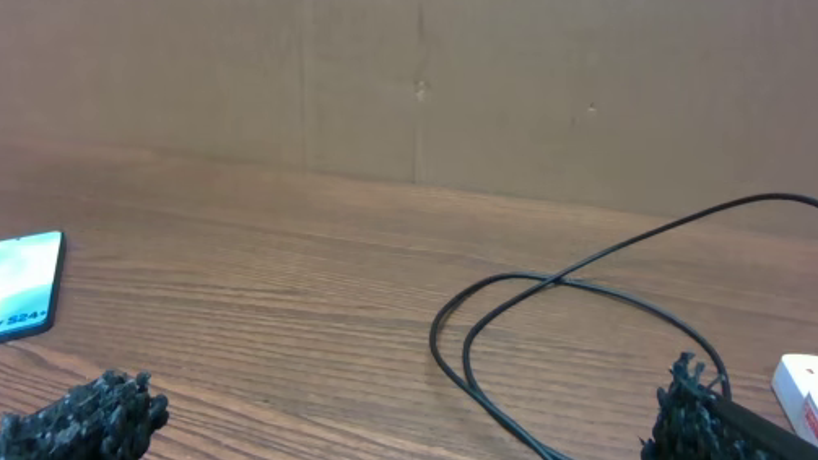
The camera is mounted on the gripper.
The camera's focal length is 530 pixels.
**From the fingertips, how far forward (along the gripper axis) is the phone @ (0,301)?
1. 17 cm
2. 27 cm**
2. 27 cm

**side-to-side offset of the phone @ (0,301) from fingertips
1. 32 cm right
2. 32 cm left**
2. 32 cm left

